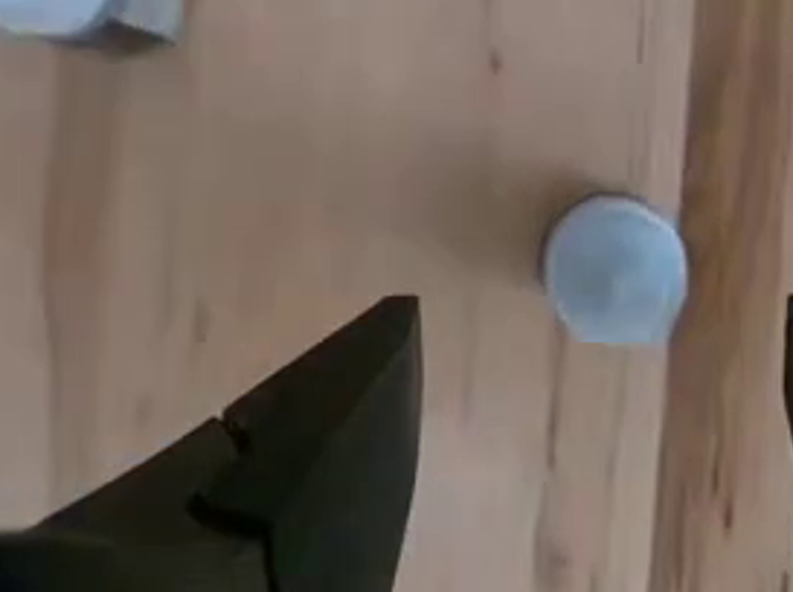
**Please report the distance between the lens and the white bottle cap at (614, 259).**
That's 4.4 inches.

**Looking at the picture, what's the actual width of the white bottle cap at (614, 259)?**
Probably around 0.7 inches.

